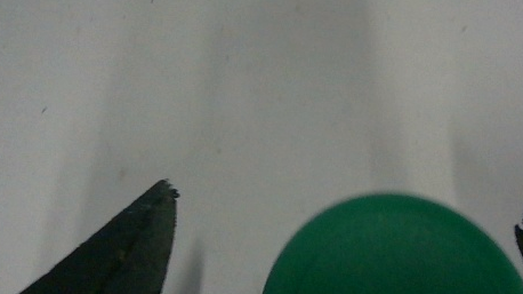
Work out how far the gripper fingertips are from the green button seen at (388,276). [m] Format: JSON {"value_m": 0.026}
